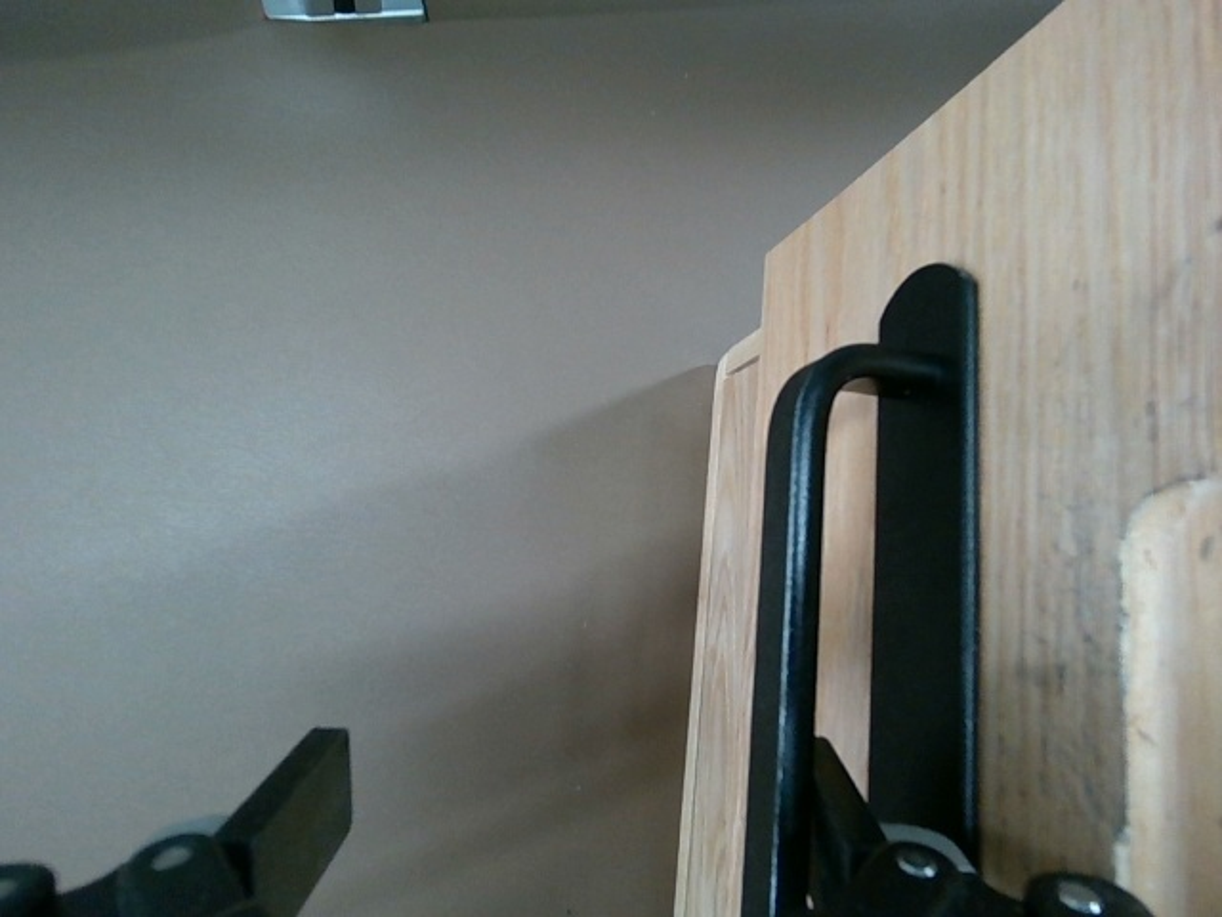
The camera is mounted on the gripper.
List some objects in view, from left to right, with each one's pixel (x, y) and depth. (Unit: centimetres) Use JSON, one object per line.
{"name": "metal bracket", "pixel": [923, 367], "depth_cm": 15.6}
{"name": "wooden door", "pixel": [1077, 178], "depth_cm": 13.7}

